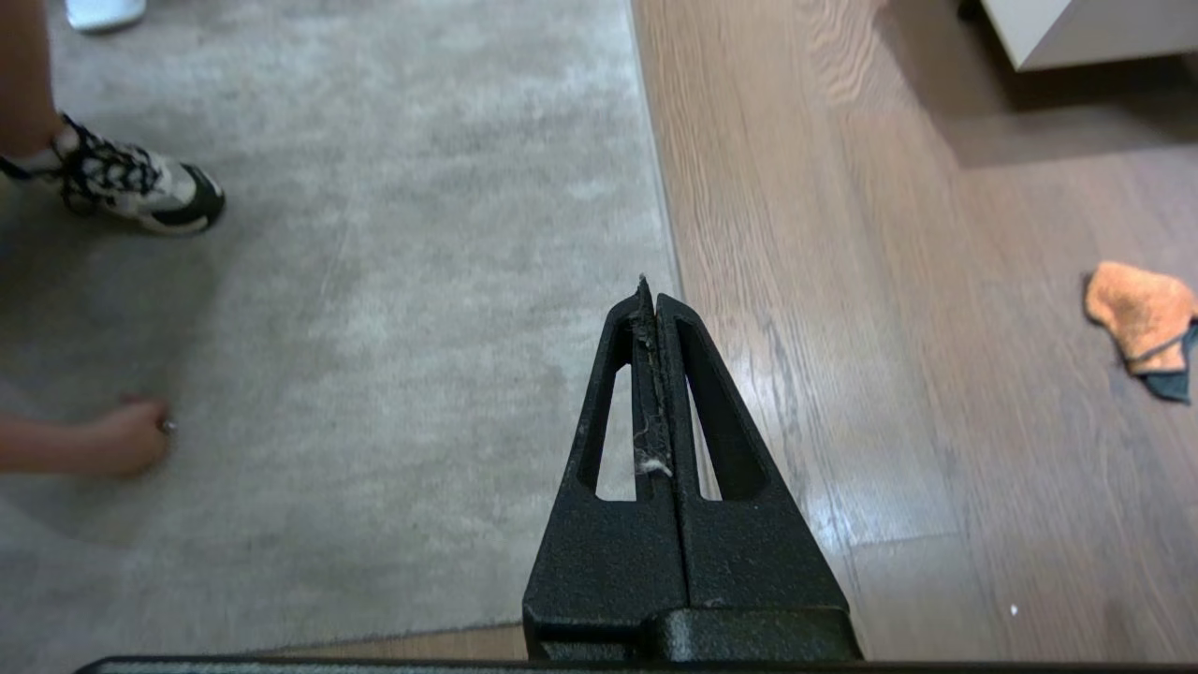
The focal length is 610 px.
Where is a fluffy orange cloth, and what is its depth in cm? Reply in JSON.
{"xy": [1142, 302], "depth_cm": 73.5}
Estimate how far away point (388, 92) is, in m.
0.936
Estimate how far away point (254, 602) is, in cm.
67.6
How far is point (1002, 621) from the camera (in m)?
0.646
